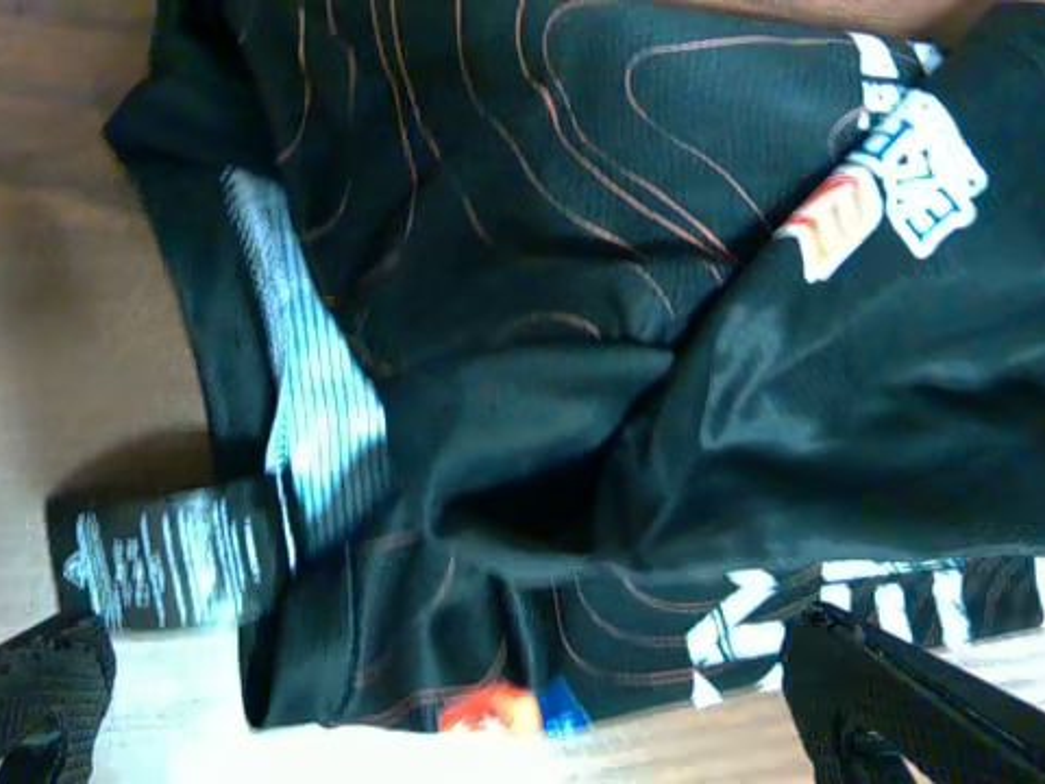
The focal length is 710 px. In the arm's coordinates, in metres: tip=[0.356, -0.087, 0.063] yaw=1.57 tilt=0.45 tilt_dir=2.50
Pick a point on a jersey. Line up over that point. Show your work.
Jersey: pixel (575, 371)
Where the gripper would land: (363, 517)
Error right in the image: about 0.042 m
Error up in the image: about 0.033 m
Image right, in the arm's axes = (cos(yaw), sin(yaw)) = (cos(1.57), sin(1.57)) = (0.001, 1.000)
Image up, in the arm's axes = (-sin(yaw), cos(yaw)) = (-1.000, 0.001)
Move = error right * image right + error up * image up = 0.042 * (0.001, 1.000) + 0.033 * (-1.000, 0.001) = (-0.033, 0.042) m
Goal = tip + move = (0.356, -0.087) + (-0.033, 0.042) = (0.323, -0.045) m
Length of the move = sqrt((-0.033)^2 + 0.042^2) = 0.053 m
Lined up before moving (within 0.02 m)? 0.053 >= 0.02, so no
